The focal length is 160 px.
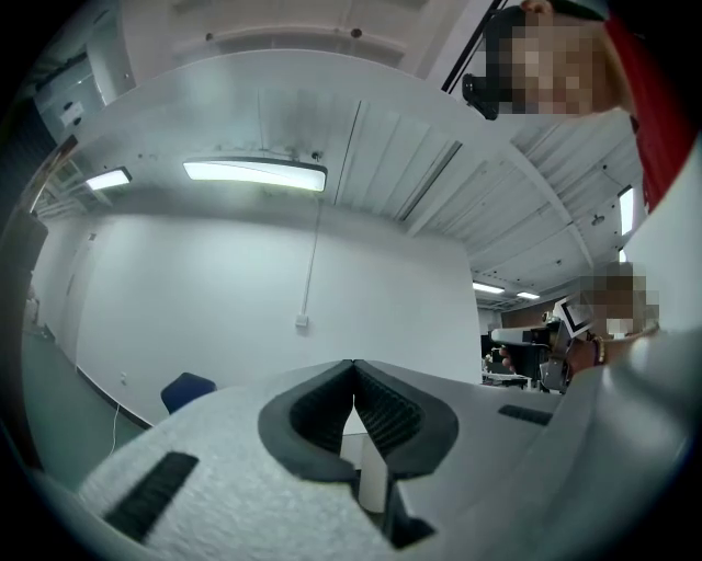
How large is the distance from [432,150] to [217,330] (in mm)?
2269

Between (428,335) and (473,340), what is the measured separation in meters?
0.690

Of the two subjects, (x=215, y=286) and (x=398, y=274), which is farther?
(x=398, y=274)

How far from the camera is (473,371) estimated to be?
1.466 metres

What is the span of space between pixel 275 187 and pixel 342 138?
889 mm

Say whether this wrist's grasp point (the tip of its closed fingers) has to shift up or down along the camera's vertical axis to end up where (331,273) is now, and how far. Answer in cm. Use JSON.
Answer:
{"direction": "up", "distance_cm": 10.4}

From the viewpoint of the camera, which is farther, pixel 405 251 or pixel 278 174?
pixel 405 251

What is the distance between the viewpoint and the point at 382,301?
149.4 cm

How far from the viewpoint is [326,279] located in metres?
1.440

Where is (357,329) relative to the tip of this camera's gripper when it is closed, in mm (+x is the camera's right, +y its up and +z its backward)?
(38, -370, -1243)

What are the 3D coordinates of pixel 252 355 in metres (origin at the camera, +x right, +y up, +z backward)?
(-0.752, -0.585, -1.088)

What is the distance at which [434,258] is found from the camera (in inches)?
73.34

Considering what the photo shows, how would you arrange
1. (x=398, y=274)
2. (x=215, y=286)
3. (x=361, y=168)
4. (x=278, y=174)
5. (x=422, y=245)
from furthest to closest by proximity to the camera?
(x=422, y=245) → (x=398, y=274) → (x=361, y=168) → (x=215, y=286) → (x=278, y=174)

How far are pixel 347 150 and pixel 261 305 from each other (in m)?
1.456

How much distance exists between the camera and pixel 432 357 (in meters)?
1.418

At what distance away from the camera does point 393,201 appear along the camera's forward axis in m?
1.672

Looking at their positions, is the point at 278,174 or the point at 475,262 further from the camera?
the point at 475,262

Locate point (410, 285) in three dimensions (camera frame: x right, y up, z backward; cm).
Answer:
(60.4, -6.6, -163.3)

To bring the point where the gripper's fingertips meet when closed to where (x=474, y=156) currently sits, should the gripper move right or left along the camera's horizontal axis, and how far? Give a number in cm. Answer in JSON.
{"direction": "right", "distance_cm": 89.5}

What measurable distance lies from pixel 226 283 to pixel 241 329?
1.378ft

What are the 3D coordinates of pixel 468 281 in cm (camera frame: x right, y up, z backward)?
(152.9, -2.6, -189.6)

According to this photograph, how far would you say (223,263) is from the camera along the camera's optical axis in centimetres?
125.4

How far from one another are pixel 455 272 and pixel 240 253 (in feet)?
7.801

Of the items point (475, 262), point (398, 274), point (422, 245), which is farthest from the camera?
point (475, 262)

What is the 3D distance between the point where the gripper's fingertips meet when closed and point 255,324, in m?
1.343

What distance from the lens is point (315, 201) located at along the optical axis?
168.9cm

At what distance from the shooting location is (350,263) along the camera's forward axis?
1555mm
